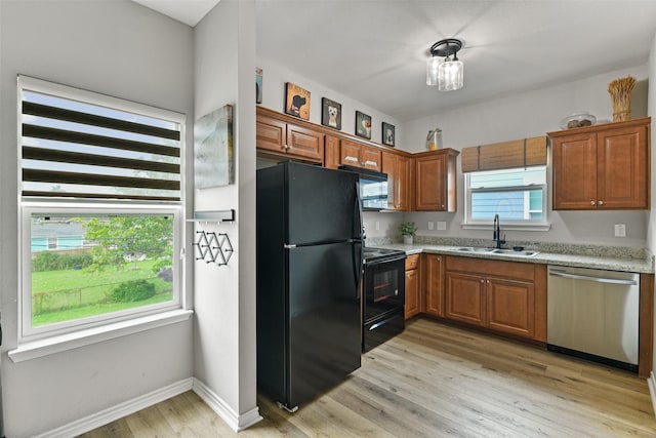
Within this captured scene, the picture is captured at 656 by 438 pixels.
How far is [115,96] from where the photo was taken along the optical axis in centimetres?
196

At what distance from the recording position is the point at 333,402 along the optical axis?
214 centimetres

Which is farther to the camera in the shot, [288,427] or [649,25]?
[649,25]

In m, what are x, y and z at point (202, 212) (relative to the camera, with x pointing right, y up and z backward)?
(-0.89, 0.04, -2.18)

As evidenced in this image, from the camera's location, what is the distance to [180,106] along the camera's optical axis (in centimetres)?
225

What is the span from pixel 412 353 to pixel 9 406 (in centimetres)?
279

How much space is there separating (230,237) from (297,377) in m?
1.05

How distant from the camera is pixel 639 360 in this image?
248cm

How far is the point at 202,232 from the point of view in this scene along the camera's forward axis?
222cm

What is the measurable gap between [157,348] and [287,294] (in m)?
1.00

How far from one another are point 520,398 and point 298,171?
2.24m

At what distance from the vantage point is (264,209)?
7.12ft

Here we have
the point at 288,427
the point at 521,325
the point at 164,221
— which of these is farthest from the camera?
the point at 521,325

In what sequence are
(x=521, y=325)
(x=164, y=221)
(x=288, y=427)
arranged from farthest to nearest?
(x=521, y=325), (x=164, y=221), (x=288, y=427)

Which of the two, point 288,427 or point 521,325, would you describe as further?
point 521,325

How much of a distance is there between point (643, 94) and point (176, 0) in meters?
4.10

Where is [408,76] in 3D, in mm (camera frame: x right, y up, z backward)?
(832, 1472, -3170)

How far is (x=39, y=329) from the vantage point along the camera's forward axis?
1745mm

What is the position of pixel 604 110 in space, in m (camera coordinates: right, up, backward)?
(2.81, 1.11, -3.12)

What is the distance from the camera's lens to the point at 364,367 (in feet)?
8.61

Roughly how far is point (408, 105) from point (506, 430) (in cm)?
349

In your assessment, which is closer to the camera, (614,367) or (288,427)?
(288,427)

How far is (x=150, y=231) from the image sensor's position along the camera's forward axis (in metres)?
2.21
